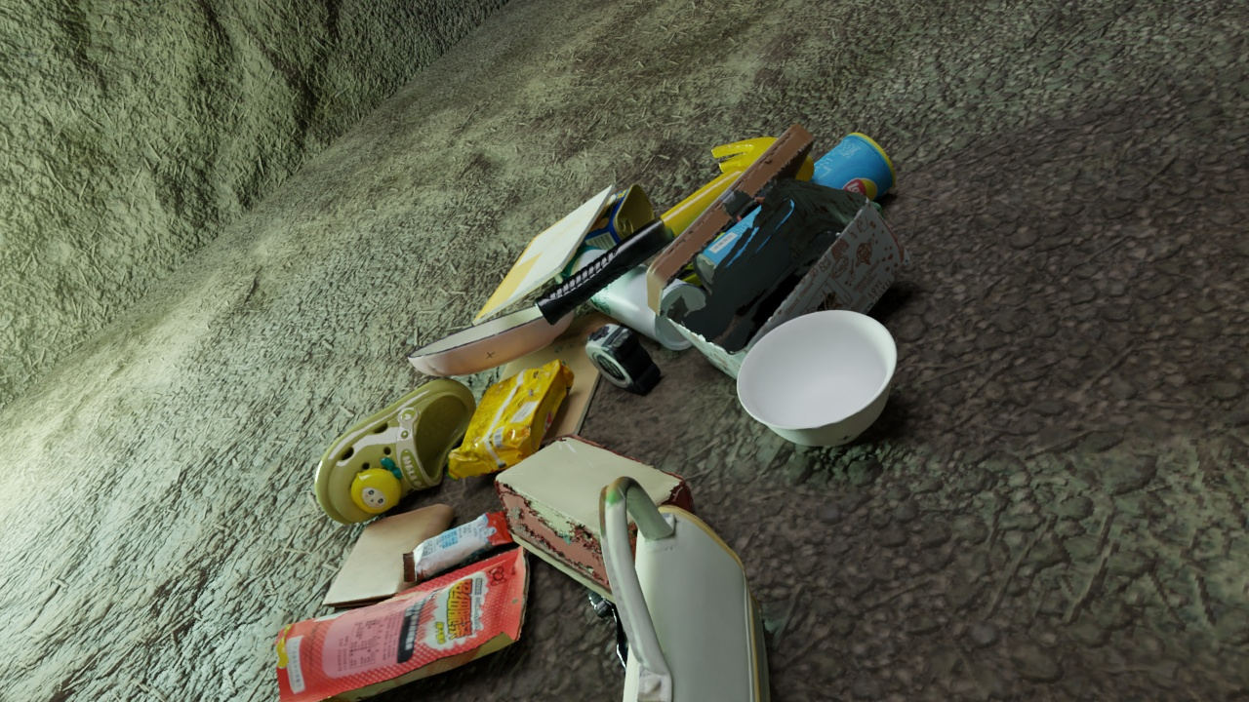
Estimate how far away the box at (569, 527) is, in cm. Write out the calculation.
Edge pixels: (495, 479), (692, 509)
Real size across the line of sight ≈ 15.3 cm
Apparent size = √((692 - 495)² + (509 - 479)²) = 199 px
Focal length ≈ 900 px
Depth = focal length × real size / apparent size = 900 × 15.3 / 199 = 69.2 cm
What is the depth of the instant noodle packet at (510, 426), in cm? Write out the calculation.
Edge pixels: (450, 475), (570, 369)
Real size across the line of sight ≈ 15.7 cm
Apparent size = √((570 - 450)² + (475 - 369)²) = 160 px
Depth = focal length × real size / apparent size = 900 × 15.7 / 160 = 88.3 cm
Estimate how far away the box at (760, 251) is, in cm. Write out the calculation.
Edge pixels: (706, 359), (870, 198)
Real size across the line of sight ≈ 19.5 cm
Apparent size = √((870 - 706)² + (359 - 198)²) = 230 px
Depth = focal length × real size / apparent size = 900 × 19.5 / 230 = 76.3 cm
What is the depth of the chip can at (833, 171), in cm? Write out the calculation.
Edge pixels: (694, 260), (889, 192)
Real size across the line of sight ≈ 20.6 cm
Apparent size = √((889 - 694)² + (260 - 192)²) = 207 px
Depth = focal length × real size / apparent size = 900 × 20.6 / 207 = 89.6 cm
